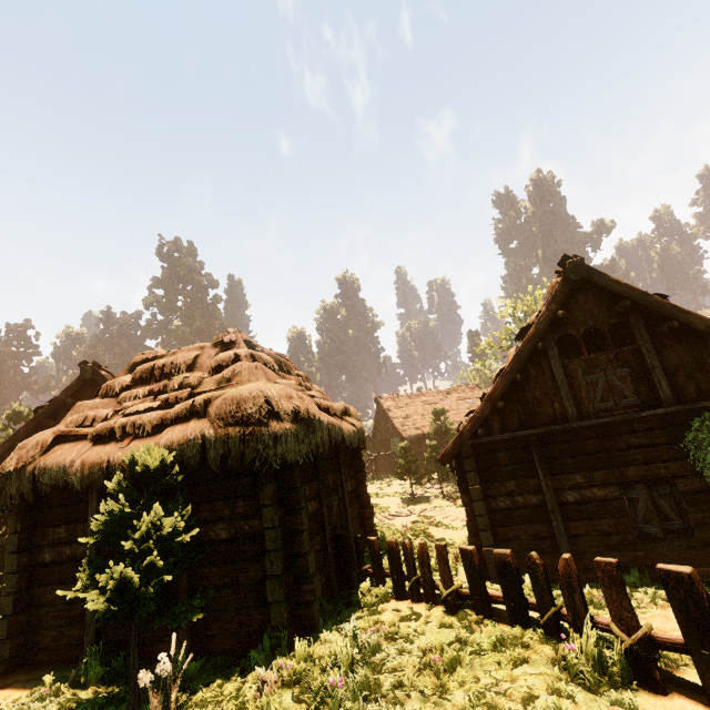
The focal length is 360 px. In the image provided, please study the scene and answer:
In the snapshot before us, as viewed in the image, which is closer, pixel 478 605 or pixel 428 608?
pixel 478 605

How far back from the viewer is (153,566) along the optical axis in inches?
201

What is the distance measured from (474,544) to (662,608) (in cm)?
381

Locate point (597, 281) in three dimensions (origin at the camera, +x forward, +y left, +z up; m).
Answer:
(9.22, -6.29, 1.92)

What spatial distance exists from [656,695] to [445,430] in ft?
90.4

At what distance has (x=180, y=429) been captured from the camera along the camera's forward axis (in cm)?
665

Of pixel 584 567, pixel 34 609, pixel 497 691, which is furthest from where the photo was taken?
pixel 584 567

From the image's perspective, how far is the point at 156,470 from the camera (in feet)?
19.9

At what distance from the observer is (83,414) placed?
26.0 feet

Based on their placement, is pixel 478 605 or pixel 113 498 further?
pixel 113 498

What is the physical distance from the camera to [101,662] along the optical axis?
20.1ft

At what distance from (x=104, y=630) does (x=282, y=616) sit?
376 cm

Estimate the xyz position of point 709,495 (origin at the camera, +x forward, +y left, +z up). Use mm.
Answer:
(7871, -7859, -3112)

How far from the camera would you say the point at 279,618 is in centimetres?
573

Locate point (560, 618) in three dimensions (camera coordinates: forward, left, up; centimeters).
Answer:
(414, -240, -307)

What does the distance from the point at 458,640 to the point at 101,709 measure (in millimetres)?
5154

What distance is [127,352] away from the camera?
74.0m

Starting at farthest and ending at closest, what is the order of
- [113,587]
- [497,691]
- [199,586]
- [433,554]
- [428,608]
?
[433,554]
[199,586]
[428,608]
[113,587]
[497,691]

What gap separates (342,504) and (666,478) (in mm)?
7833

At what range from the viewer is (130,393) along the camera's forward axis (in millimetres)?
8359

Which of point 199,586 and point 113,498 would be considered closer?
point 199,586

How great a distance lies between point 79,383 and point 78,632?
31.8ft

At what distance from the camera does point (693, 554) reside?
780cm
